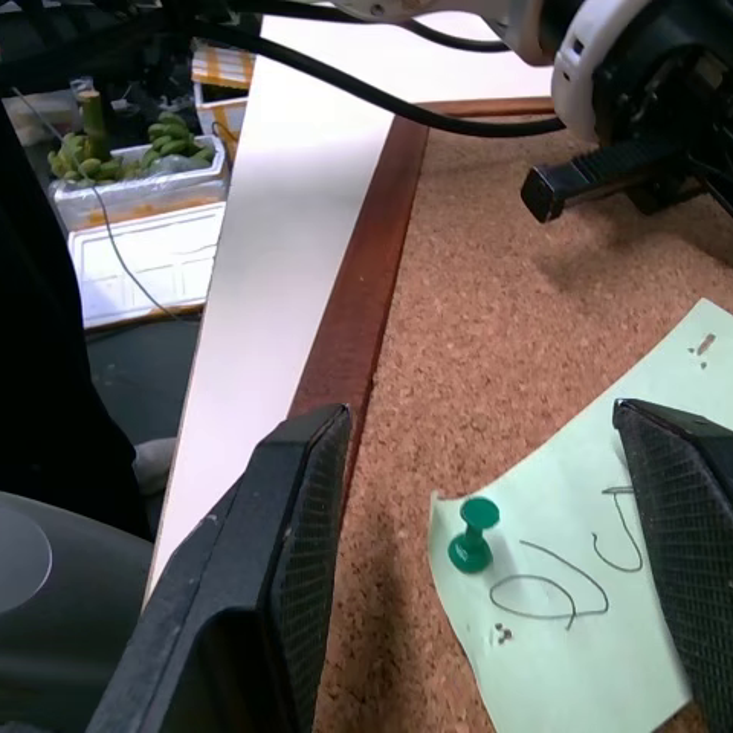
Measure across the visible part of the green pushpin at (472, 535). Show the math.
Physical span: about 1.4 cm
Edge pixels: (467, 573), (479, 497)
Span in pixels = sqrt((479 - 467)^2 + (573 - 497)^2) = 77 px
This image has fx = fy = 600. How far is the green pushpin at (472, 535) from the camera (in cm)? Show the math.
Distance from the camera = focal length * physical span / span in pixels = 600 * 1.4 / 77 = 10.9 cm
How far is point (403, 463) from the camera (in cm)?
12.6
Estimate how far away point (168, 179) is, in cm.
154.1
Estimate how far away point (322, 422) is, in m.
0.10
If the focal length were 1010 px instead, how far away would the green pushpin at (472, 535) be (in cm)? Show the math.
Distance from the camera = focal length * physical span / span in pixels = 1010 * 1.4 / 77 = 18.4 cm
